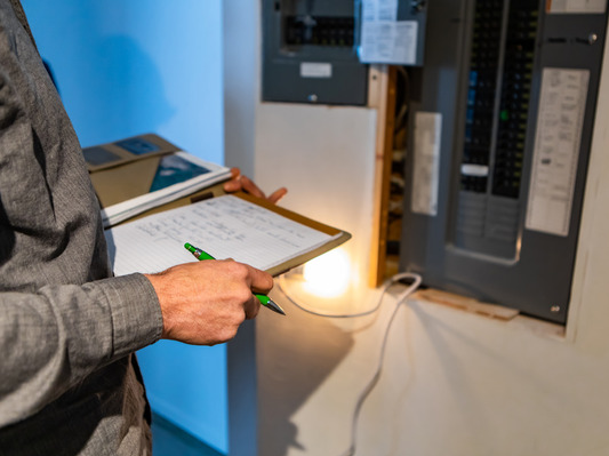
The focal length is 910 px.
> Report the depth value at the green pen at column 259, row 296.
A: 0.66 m
B: 0.97 m
B
> Estimate the distance from the camera to the lined paper at column 210, row 237.
A: 1.09 m
B: 0.29 m
C: 0.70 m
D: 0.45 m
A
> Looking at this photo, is the shirt cuff at column 133, row 313 farther from the camera than the spot at column 511, row 175?
A: No
B: Yes
A
> depth from camera for the clipboard at column 185, row 205
A: 0.32 m
B: 0.16 m
C: 0.62 m
D: 1.21 m
D
> Tell me the distance from the viewpoint to the spot at column 558, row 389.
A: 1.27 m
B: 0.80 m
C: 0.50 m
D: 2.03 m
A
> Quick one: depth of the spot at column 353, row 52?
A: 1.37 m
B: 3.73 m
C: 2.26 m
A
> How far off is the clipboard at column 185, row 205 from the green pen at column 259, row 296?
A: 0.28 m
B: 0.15 m
A
